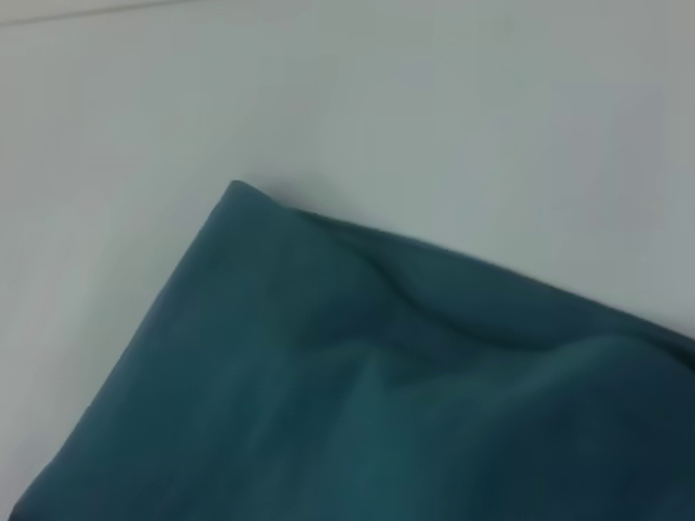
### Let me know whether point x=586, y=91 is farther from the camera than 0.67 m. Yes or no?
No.

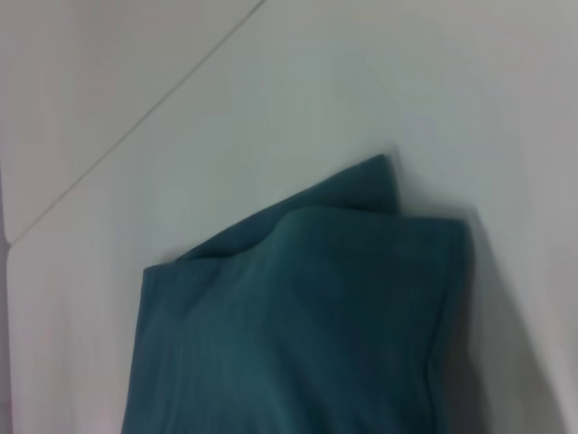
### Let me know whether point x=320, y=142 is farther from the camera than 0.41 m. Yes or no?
No.

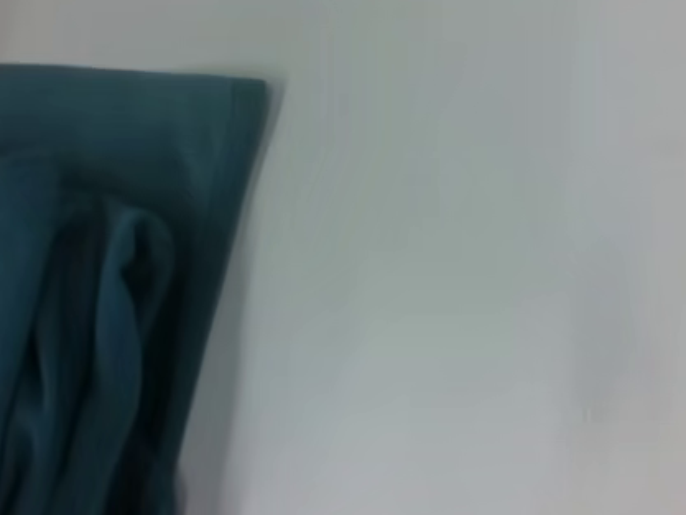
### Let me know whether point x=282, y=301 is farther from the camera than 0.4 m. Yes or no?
No.

